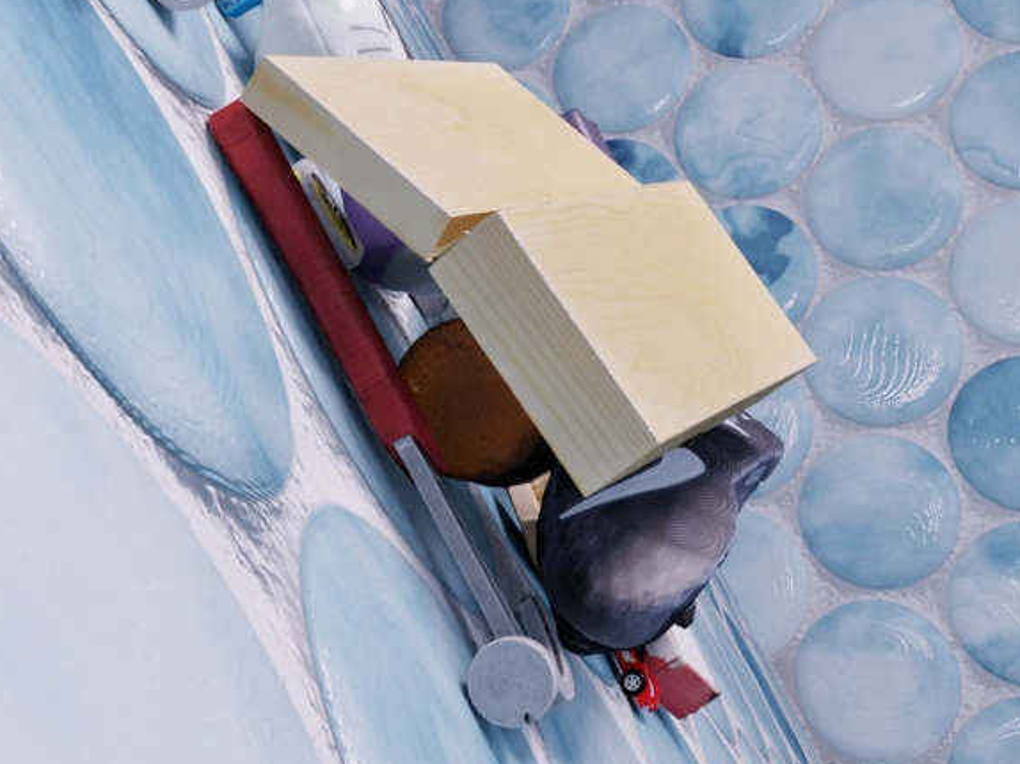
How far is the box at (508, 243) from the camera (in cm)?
81.0
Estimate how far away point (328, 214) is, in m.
0.86
